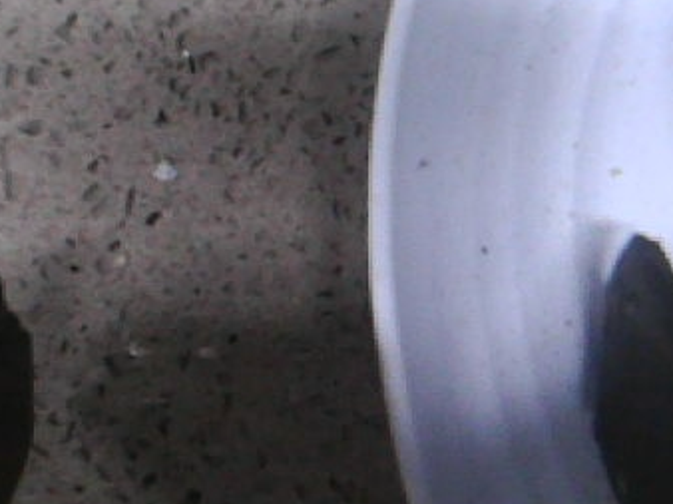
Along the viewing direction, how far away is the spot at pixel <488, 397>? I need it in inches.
4.9 in

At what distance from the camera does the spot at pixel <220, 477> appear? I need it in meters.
0.139 m

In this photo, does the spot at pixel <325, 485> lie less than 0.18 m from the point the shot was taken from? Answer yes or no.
yes

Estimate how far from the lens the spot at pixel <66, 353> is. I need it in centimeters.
14.0 cm

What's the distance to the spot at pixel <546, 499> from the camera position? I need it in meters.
0.129 m

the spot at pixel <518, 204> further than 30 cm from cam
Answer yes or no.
no

